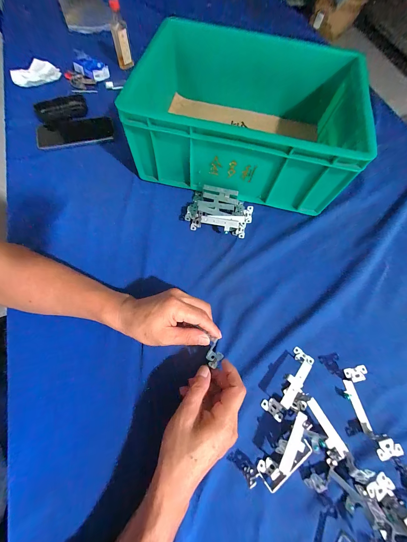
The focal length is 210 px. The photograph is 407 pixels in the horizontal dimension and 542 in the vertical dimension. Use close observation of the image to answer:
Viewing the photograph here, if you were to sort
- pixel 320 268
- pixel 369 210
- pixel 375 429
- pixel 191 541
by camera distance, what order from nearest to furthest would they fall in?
pixel 191 541
pixel 375 429
pixel 320 268
pixel 369 210

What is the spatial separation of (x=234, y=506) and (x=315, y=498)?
0.103 meters

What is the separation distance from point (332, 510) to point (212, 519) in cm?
15.0

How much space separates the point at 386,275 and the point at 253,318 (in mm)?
267

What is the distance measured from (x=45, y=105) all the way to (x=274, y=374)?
730mm

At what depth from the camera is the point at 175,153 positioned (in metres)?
0.377

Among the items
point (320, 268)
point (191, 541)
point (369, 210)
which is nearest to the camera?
point (191, 541)

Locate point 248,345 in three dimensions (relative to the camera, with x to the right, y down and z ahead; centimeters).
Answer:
(7.1, 11.9, 33.3)

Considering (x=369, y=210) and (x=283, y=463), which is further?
(x=369, y=210)

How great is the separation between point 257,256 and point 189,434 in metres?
0.292

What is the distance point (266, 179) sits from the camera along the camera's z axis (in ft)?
1.271

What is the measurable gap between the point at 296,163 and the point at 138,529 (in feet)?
1.644

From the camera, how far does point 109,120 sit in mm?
480

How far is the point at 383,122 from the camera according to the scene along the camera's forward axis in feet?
1.948

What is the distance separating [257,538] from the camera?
9.89 inches

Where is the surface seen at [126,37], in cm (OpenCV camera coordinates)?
(-18.9, -57.2, 51.2)

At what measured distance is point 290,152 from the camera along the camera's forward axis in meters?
0.323

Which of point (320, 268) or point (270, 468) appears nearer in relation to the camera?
point (270, 468)

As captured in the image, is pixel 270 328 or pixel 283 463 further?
pixel 270 328

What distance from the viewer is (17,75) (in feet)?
1.591

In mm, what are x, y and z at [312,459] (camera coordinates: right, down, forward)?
(147, 253, 281)

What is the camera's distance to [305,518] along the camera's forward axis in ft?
0.849

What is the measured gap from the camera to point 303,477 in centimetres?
27.4
